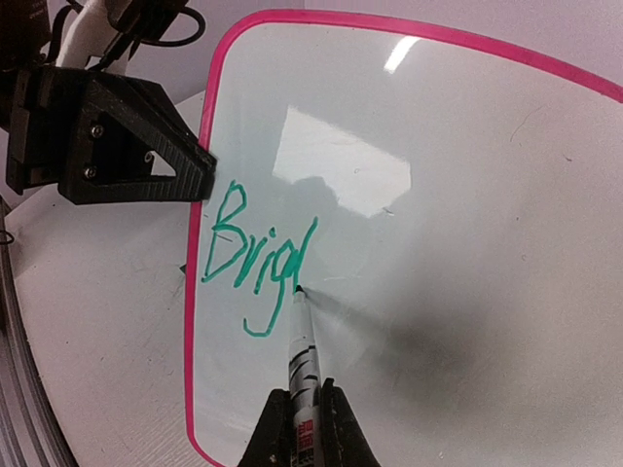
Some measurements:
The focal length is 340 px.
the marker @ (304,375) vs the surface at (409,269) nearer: The marker @ (304,375)
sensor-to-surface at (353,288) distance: 13 centimetres
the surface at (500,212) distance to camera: 10 centimetres
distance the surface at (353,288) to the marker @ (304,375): 4 centimetres
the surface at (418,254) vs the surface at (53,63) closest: The surface at (418,254)
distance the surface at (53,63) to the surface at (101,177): 8 centimetres
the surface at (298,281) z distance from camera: 14 centimetres
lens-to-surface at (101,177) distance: 15 centimetres
